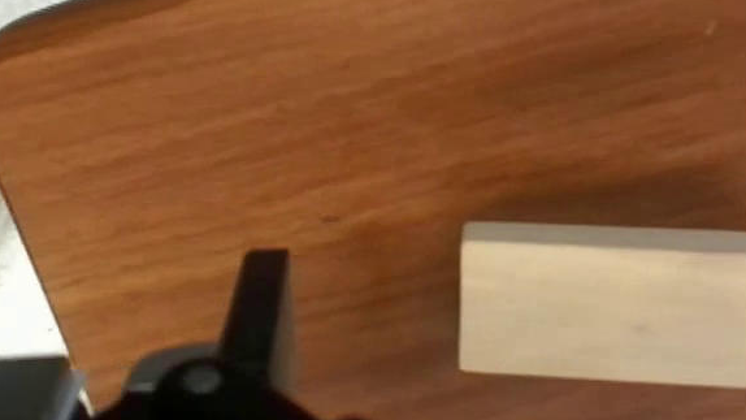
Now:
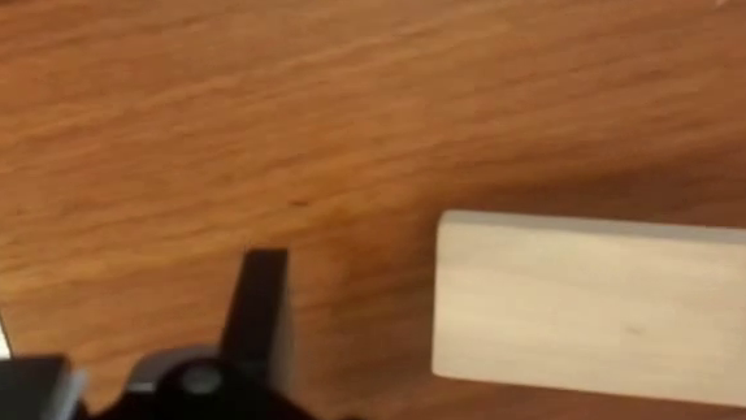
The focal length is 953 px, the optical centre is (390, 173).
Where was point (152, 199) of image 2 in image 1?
[197, 218]
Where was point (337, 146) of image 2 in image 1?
[365, 167]
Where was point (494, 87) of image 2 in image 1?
[507, 112]
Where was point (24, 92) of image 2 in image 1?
[71, 125]
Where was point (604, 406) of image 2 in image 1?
[611, 383]
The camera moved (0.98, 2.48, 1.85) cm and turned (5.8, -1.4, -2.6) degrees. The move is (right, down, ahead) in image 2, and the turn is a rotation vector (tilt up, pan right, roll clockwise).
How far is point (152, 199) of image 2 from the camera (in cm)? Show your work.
Same point in image 1: (197, 218)
Lens distortion: small
Without the rotation = (197, 218) rotated by (-5.8, 1.4, 2.6) degrees = (215, 307)
Parallax in y = 307 - 199 = 108 px
Pixels from centre = 307 - 173 = 134 px
Depth = (focal length * move down - pixels from centre * move ahead) / parallax = (953 * 2.48 - 134 * 1.85) / 108 = (2363.44 - 247.9) / 108 = 2115.54 / 108 = 19.6 cm
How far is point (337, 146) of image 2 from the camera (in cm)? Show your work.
Same point in image 1: (365, 167)
Lens distortion: small
Without the rotation = (365, 167) rotated by (-5.8, 1.4, 2.6) degrees = (386, 263)
Parallax in y = 263 - 146 = 117 px
Pixels from centre = 263 - 173 = 90 px
Depth = (focal length * move down - pixels from centre * move ahead) / parallax = (953 * 2.48 - 90 * 1.85) / 117 = (2363.44 - 166.5) / 117 = 2196.94 / 117 = 18.8 cm
